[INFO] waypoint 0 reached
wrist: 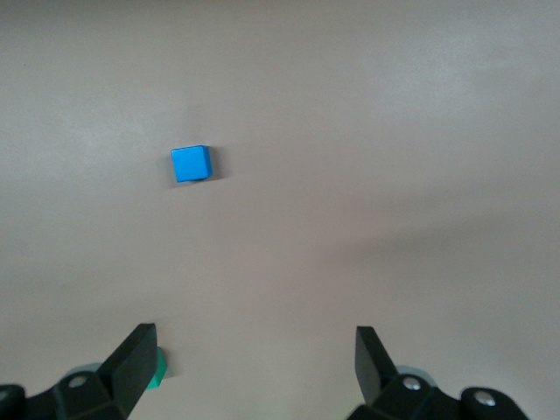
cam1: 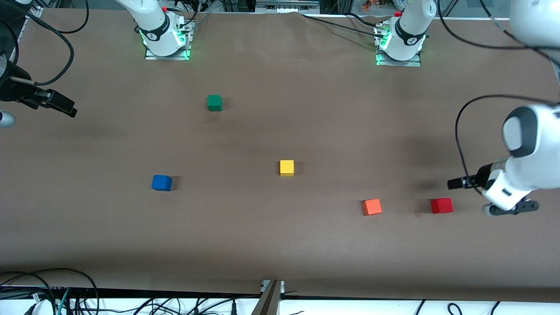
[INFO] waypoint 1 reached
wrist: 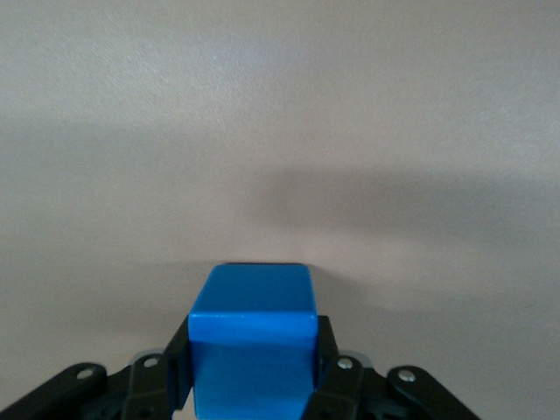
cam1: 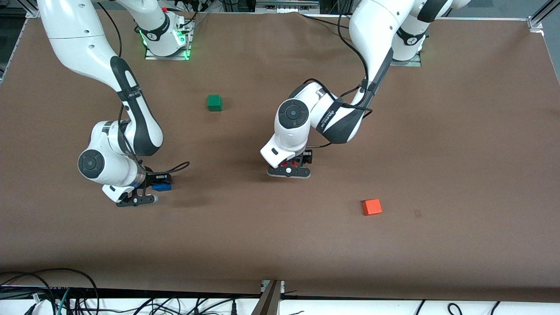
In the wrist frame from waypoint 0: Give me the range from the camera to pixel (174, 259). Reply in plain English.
It's roughly 57.7 centimeters from the lens.
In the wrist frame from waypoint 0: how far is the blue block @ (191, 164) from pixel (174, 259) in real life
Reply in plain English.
approx 17.4 centimeters
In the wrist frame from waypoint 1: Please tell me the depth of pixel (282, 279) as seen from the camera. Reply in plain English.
I'd say 14.5 centimeters.
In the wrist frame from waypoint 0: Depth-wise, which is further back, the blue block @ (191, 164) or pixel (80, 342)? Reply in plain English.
I'd go with pixel (80, 342).
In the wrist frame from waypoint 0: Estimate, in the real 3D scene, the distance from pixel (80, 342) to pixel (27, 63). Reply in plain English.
Straight line: 46.7 centimeters.
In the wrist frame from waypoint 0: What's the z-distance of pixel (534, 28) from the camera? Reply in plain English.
I'd say 53.4 centimeters.
